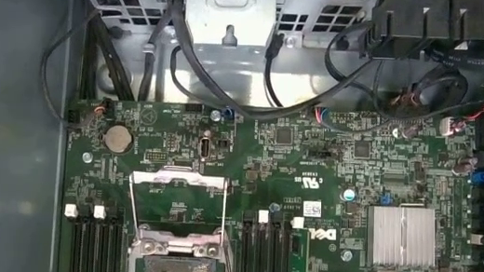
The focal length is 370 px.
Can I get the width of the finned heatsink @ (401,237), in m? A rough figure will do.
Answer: About 0.05 m, judging by the image.
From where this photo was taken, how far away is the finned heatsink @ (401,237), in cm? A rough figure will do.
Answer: About 26 cm.
